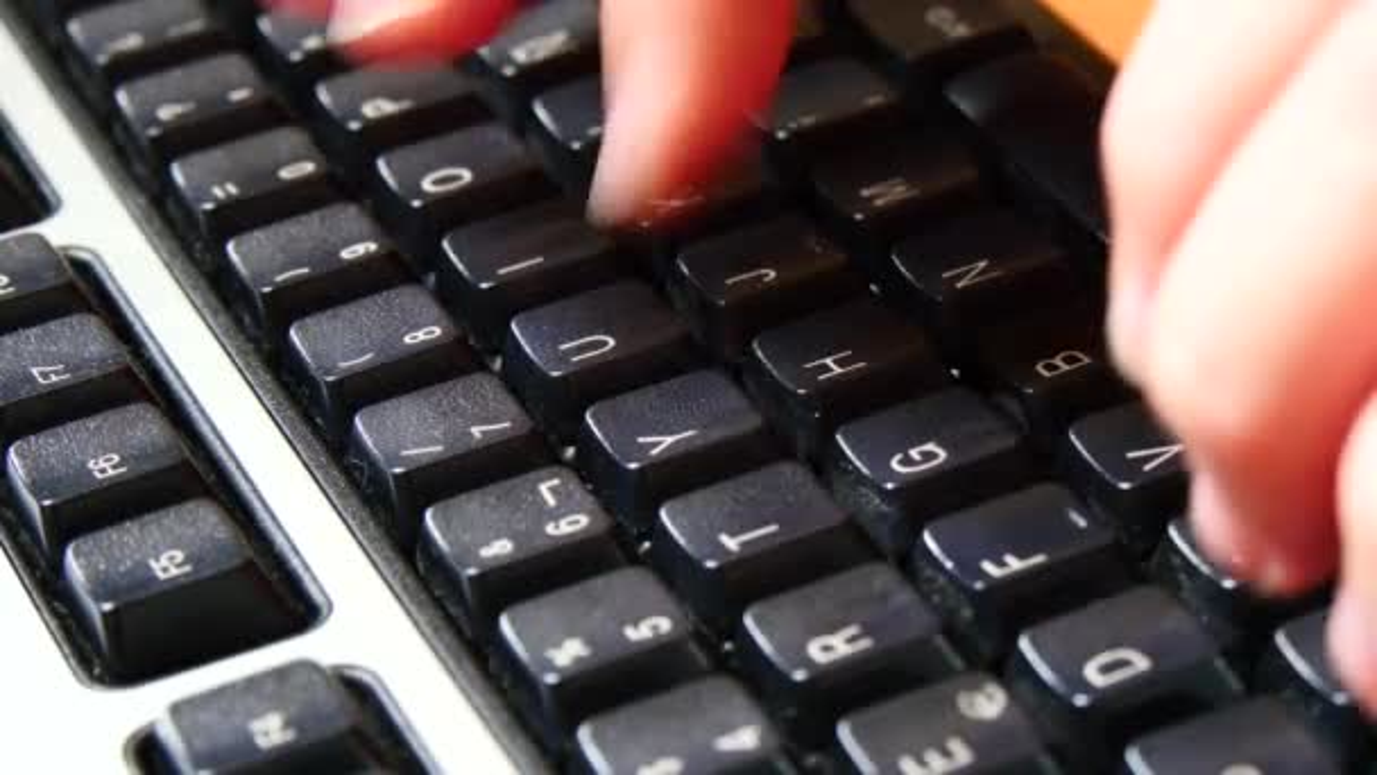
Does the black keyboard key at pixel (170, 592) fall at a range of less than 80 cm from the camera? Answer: yes
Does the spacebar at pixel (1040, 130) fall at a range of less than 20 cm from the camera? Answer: no
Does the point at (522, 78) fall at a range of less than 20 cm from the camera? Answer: no
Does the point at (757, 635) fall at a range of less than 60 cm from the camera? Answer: yes
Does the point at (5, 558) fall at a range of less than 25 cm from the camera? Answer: no
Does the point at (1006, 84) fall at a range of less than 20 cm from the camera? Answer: no
